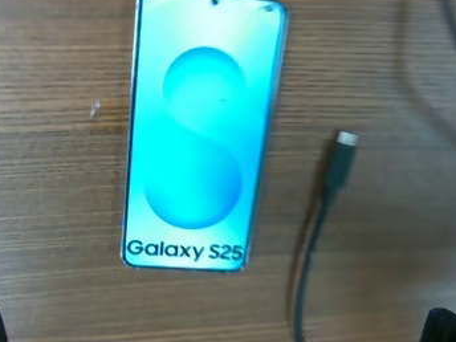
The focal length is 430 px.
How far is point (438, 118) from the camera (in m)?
0.25
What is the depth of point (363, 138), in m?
0.24
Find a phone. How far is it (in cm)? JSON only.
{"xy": [210, 32], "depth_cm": 20.4}
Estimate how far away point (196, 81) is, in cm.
21.0
